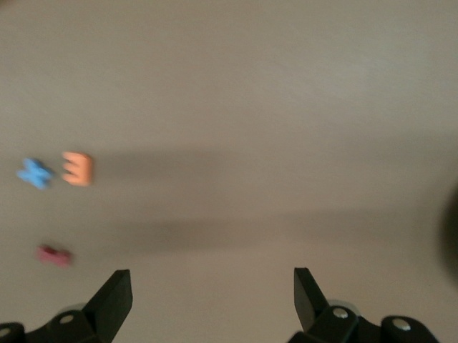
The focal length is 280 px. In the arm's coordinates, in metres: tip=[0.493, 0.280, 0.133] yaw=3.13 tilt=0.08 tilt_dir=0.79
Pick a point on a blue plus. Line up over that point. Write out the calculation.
Blue plus: pixel (34, 173)
Where the gripper would land: (226, 206)
Offset right in the image ≈ -0.200 m
Offset up in the image ≈ 0.040 m
Image right, in the arm's axes = (cos(yaw), sin(yaw)) = (cos(3.13), sin(3.13)) = (-1.000, 0.012)
Image up, in the arm's axes = (-sin(yaw), cos(yaw)) = (-0.012, -1.000)
Move = offset right · image right + offset up · image up = -0.200 · (-1.000, 0.012) + 0.040 · (-0.012, -1.000) = (0.200, -0.042) m
Target = tip + move = (0.493, 0.280) + (0.200, -0.042) = (0.693, 0.238) m
Distance to move = √(0.200² + (-0.042)²) = 0.204 m
Lined up before moving (within 0.02 m)? 0.204 ≥ 0.02, so no
